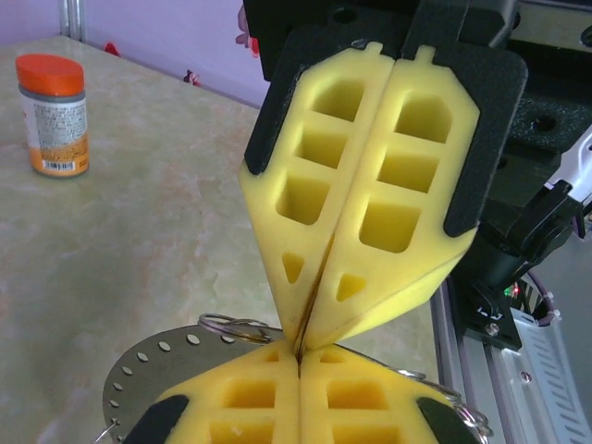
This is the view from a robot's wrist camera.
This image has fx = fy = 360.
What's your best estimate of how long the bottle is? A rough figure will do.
11 centimetres
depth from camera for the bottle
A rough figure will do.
31 centimetres
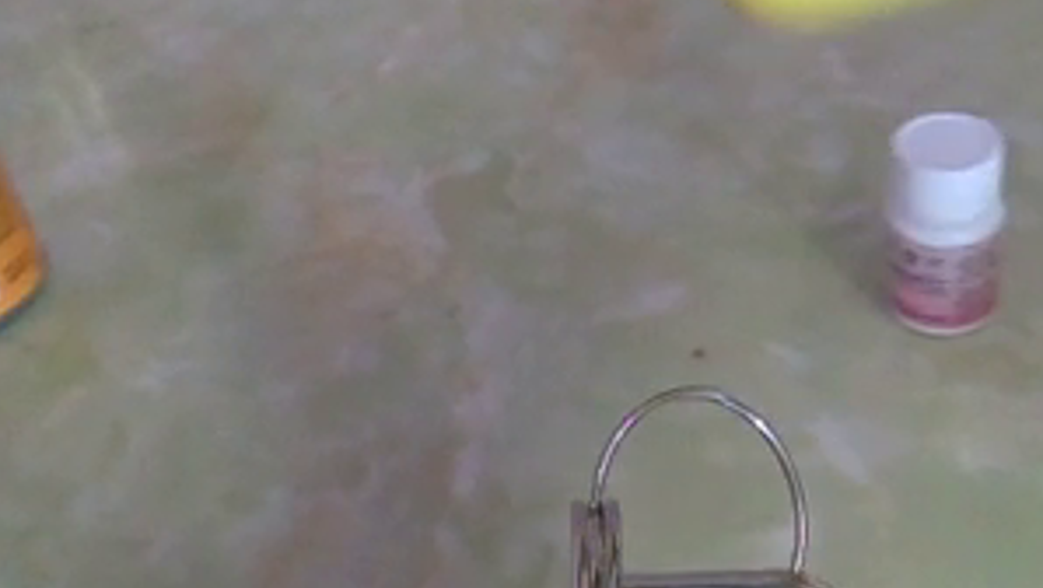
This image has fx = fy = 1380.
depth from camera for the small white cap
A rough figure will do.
32 centimetres
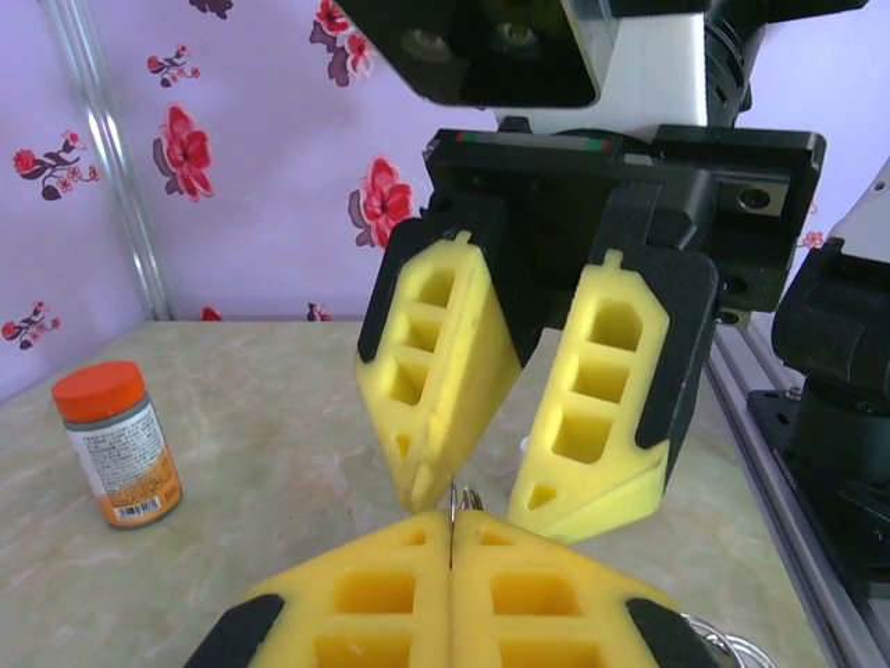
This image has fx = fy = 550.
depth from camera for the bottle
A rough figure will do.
34 centimetres
